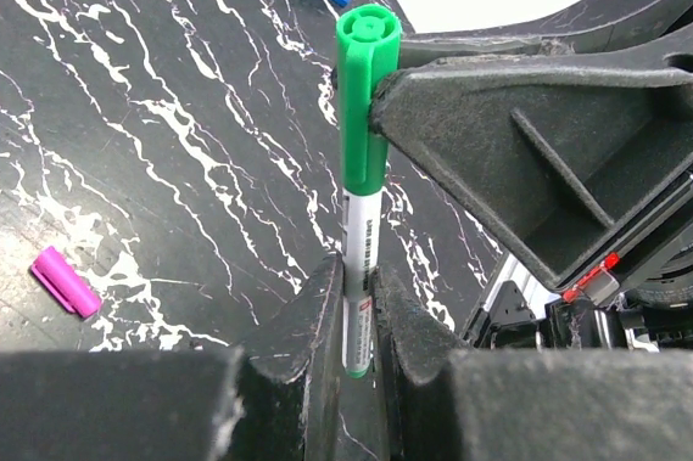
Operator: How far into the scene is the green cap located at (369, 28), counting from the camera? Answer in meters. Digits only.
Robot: 0.093
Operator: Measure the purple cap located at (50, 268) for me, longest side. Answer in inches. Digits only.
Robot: 1.6
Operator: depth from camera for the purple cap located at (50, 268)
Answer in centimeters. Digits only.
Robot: 24.6
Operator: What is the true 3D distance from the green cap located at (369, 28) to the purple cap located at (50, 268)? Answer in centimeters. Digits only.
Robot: 23.3
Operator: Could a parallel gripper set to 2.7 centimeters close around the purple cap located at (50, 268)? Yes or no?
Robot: yes
